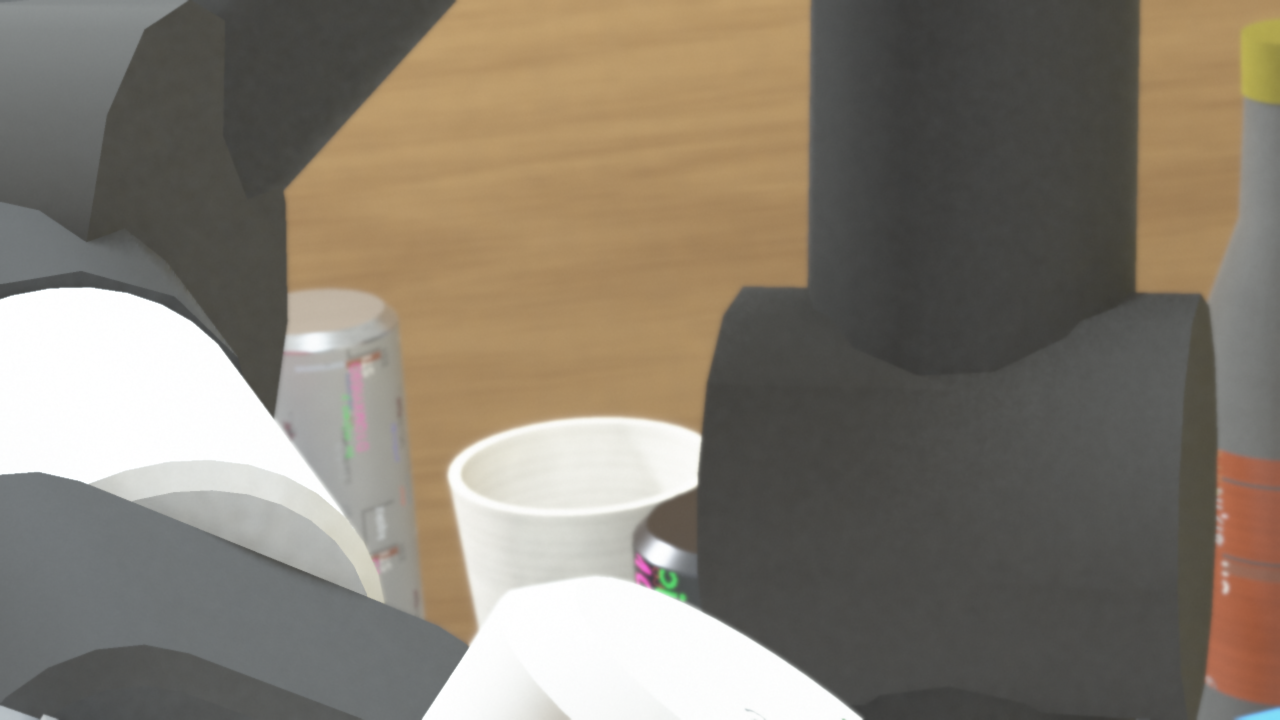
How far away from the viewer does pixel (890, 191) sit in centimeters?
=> 74.3cm
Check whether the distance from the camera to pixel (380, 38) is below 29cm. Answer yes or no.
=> no
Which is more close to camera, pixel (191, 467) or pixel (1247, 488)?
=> pixel (191, 467)
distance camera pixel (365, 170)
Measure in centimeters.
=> 148.4cm
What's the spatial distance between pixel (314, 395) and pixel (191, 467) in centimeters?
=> 63.9cm
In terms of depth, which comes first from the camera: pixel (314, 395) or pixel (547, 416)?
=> pixel (314, 395)
